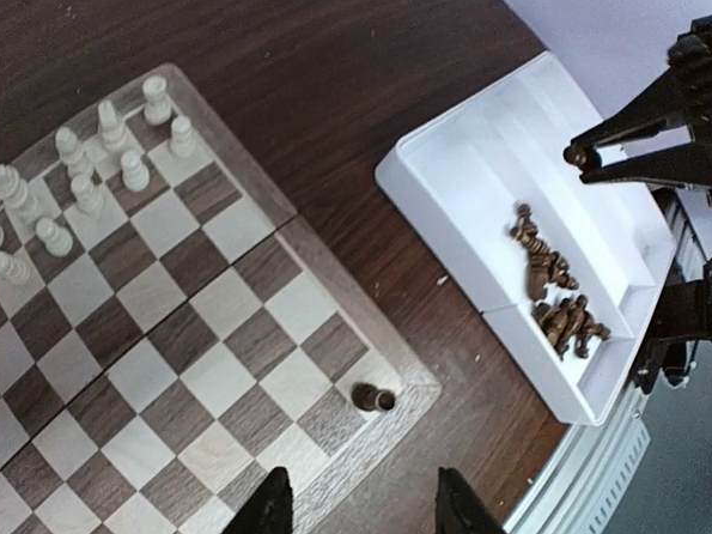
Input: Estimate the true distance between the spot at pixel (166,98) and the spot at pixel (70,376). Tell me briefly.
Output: Roughly 168 mm.
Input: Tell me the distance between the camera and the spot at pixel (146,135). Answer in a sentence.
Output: The spot at pixel (146,135) sits about 215 mm away.
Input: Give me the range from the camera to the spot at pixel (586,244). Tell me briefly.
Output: Around 359 mm.
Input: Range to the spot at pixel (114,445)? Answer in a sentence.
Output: The spot at pixel (114,445) sits about 171 mm away.
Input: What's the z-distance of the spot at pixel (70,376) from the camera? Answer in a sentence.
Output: That's 171 mm.
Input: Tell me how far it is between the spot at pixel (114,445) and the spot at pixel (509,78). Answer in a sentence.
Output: It's about 400 mm.
